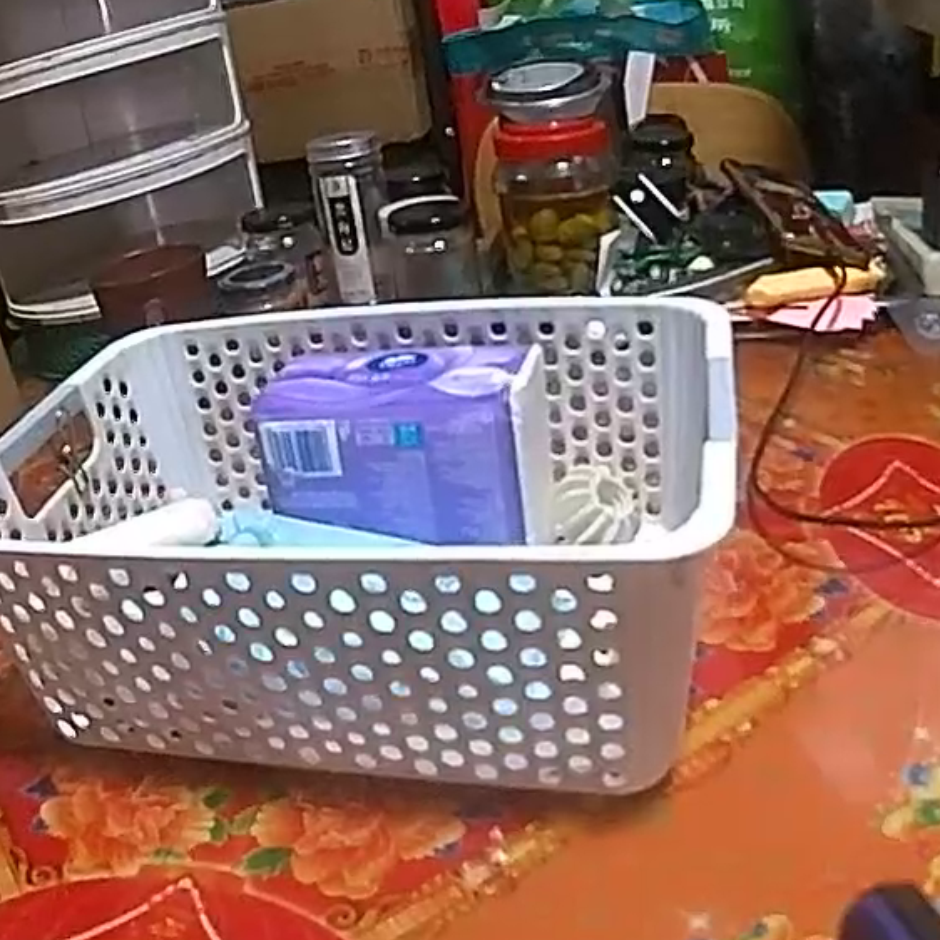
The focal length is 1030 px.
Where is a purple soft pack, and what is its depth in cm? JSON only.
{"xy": [395, 449], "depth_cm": 42.9}
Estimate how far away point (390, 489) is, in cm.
43.9
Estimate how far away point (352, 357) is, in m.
0.465
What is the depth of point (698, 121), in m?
1.038
